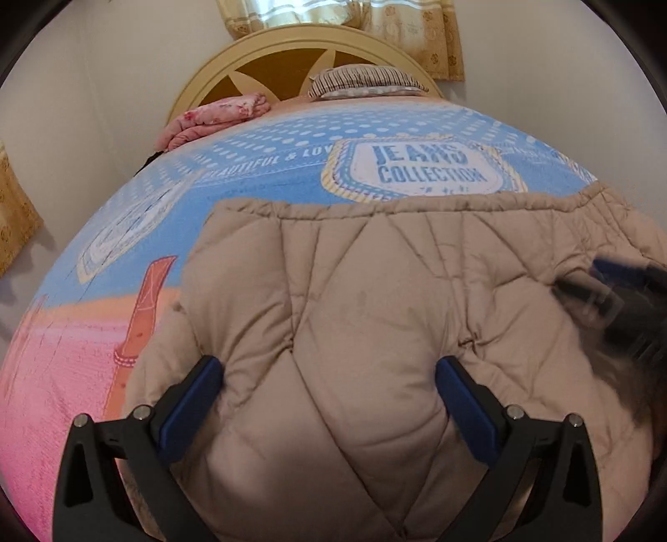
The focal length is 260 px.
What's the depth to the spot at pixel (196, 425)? 7.9 cm
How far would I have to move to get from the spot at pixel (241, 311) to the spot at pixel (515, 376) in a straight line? 14.0 cm
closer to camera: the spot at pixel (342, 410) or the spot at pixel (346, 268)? The spot at pixel (342, 410)
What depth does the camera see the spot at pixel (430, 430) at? 8.4 cm
